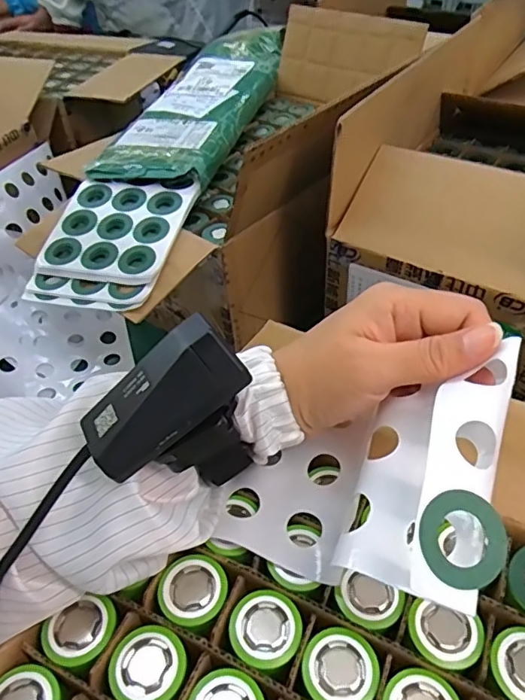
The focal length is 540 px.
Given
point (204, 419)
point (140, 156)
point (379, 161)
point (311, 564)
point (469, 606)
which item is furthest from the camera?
point (140, 156)

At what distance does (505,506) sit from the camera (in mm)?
270

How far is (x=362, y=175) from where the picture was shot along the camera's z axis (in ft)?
1.489

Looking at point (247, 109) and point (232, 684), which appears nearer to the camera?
point (232, 684)

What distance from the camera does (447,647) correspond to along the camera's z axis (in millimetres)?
236

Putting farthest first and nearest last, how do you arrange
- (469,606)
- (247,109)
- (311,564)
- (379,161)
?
(247,109) > (379,161) > (311,564) > (469,606)

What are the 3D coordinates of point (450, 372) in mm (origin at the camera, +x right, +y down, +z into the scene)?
(80, 10, 228)

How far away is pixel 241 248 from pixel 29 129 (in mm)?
365

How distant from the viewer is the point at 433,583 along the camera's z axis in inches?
6.93

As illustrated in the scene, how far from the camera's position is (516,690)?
0.222 metres

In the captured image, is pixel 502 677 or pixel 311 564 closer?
pixel 502 677

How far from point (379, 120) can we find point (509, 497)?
1.040ft

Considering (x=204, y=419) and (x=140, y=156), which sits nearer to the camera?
(x=204, y=419)

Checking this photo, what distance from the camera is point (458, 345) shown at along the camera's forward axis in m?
0.228

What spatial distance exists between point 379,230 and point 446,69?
0.207m

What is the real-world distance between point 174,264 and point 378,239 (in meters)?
0.167

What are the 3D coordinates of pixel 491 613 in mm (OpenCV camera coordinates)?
(103, 118, 243)

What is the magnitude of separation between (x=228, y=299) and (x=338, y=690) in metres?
0.333

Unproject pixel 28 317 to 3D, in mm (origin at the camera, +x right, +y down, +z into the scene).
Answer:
(-256, -36, 589)

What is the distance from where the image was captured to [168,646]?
23.8cm

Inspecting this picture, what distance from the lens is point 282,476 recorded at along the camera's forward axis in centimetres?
29.2

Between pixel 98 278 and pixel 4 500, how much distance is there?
253mm

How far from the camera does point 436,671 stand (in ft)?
0.750
